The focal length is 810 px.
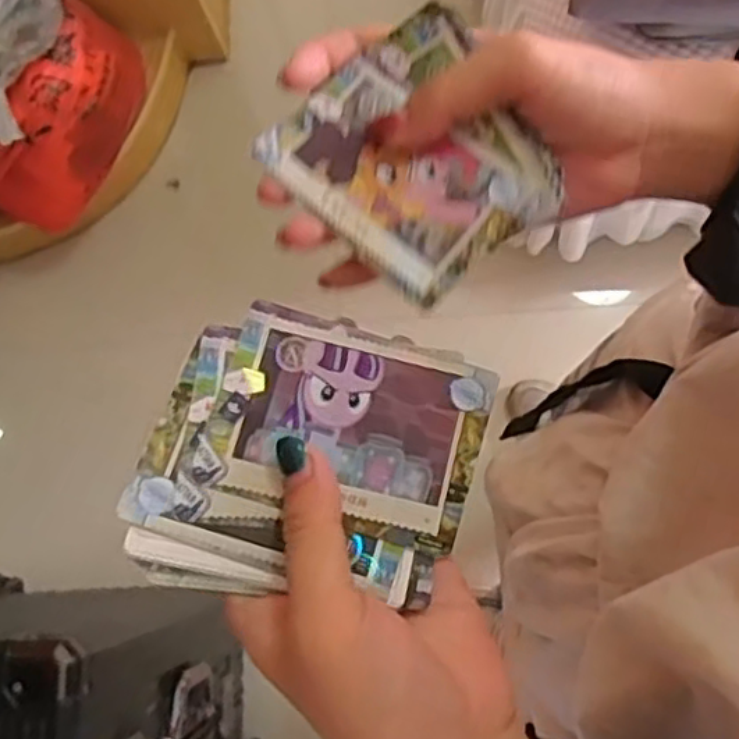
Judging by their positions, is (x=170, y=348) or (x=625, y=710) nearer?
(x=625, y=710)

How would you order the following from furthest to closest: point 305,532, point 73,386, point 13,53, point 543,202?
1. point 73,386
2. point 13,53
3. point 543,202
4. point 305,532

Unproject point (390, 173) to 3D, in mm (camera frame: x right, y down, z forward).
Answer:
(8, -71, 285)

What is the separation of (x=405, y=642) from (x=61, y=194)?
109.3cm

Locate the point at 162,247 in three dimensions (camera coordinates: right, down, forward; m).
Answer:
(-0.353, -0.216, 1.425)

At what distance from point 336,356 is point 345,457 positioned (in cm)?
3.3

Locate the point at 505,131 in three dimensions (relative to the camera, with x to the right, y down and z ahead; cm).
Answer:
(4.8, -8.5, 27.7)

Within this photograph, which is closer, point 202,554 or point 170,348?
point 202,554

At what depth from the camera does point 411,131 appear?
280 millimetres

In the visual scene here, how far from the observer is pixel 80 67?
3.675 feet

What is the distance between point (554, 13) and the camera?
1.006m

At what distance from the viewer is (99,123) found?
3.879 feet

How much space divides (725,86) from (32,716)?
661 mm

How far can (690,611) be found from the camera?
26.1 centimetres

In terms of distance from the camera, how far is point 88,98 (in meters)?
1.135

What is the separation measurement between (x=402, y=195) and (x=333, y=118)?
1.54 inches

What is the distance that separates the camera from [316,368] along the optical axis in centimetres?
27.3

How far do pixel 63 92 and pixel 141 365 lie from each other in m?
0.509

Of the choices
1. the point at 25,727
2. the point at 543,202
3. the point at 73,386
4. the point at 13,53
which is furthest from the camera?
the point at 73,386

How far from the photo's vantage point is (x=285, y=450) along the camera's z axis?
26.4 centimetres

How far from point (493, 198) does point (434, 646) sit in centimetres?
14.8

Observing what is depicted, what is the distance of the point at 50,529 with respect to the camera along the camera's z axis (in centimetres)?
136.6

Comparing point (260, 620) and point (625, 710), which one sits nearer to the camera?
point (260, 620)
